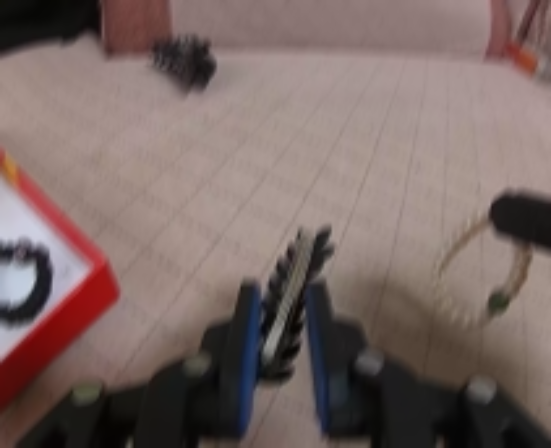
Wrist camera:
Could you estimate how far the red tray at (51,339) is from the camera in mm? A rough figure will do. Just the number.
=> 139
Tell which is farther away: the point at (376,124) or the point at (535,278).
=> point at (376,124)
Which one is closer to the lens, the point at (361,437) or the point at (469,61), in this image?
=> point at (361,437)
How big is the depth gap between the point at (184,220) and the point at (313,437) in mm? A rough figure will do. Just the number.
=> 85
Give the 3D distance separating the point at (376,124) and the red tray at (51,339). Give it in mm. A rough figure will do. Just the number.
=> 329
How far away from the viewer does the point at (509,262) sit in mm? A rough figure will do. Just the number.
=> 235
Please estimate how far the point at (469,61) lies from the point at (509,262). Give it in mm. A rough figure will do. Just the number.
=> 521
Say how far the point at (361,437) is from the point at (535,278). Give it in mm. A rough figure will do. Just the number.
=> 239
